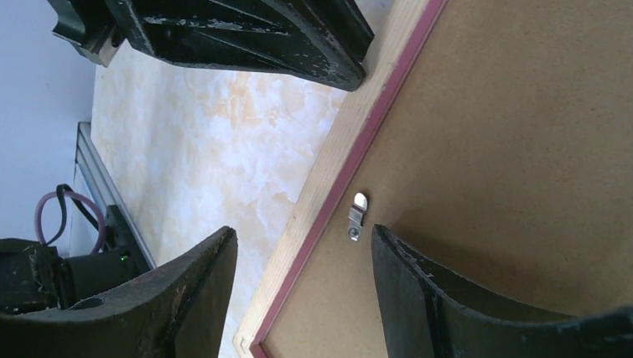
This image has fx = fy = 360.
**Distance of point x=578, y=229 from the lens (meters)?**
It's about 0.104 m away.

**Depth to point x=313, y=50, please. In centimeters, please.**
I'd estimate 13.2 cm.

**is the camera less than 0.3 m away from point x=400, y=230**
Yes.

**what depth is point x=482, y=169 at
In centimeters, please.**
The camera is 12.3 cm from point x=482, y=169.

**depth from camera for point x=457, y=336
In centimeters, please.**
6.5 cm or so.

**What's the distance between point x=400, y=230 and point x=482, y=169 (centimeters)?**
Roughly 4.1 cm.

